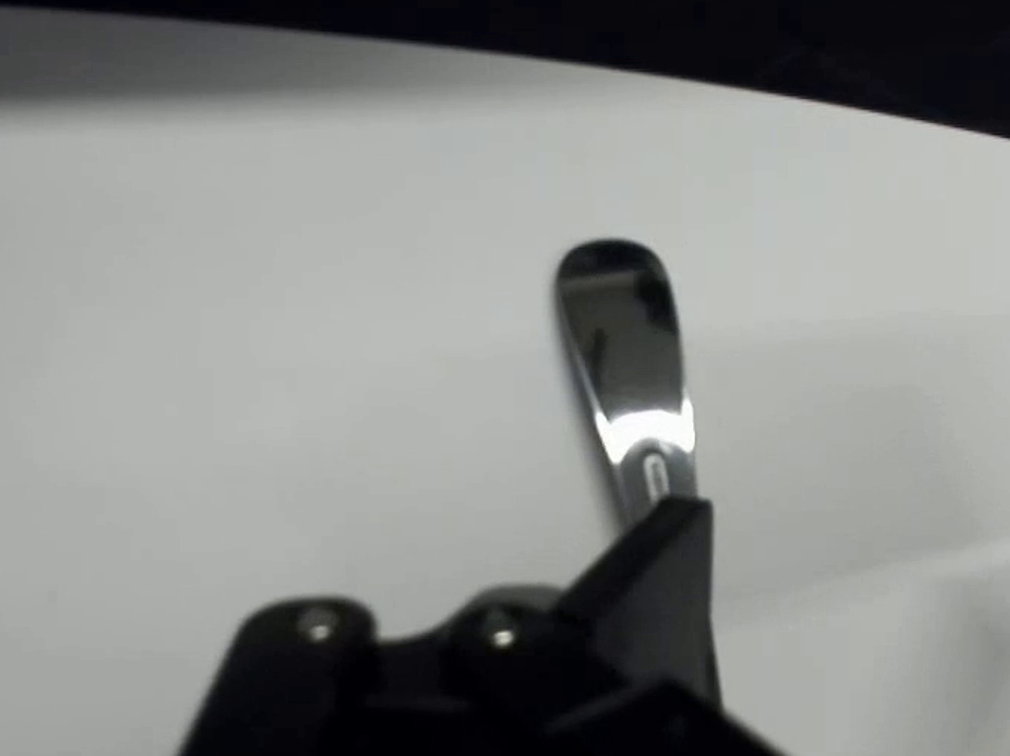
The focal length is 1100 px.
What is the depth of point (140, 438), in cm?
15.4
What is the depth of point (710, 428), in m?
0.180
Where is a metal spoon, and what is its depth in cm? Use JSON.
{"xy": [614, 285], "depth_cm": 18.3}
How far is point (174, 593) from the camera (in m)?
0.148
